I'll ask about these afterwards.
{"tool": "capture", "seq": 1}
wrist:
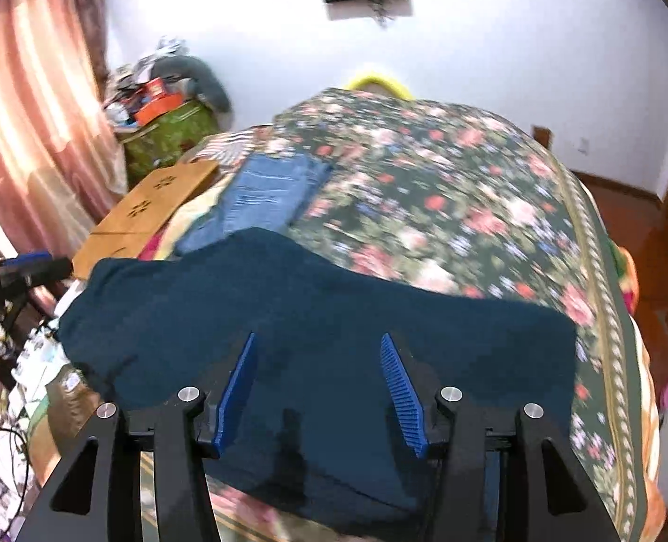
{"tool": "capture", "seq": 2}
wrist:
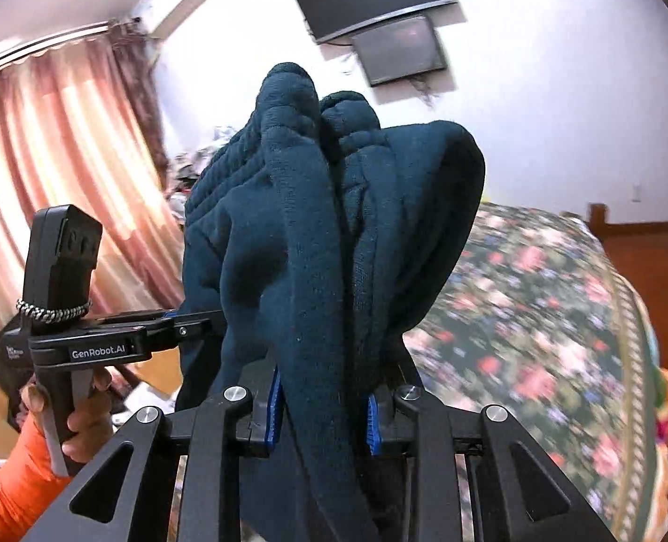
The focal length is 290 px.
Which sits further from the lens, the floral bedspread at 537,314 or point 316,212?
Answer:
the floral bedspread at 537,314
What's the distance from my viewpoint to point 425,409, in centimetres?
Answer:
6.9 centimeters
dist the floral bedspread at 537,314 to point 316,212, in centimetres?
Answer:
45.2 centimeters
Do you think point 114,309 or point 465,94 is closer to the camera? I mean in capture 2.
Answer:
point 465,94
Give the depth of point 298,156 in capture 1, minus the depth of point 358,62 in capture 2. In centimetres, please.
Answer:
-52.5 centimeters
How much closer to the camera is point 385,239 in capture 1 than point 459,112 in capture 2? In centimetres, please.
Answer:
79.7 centimeters
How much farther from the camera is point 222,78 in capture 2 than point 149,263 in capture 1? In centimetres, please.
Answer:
107.0 centimeters
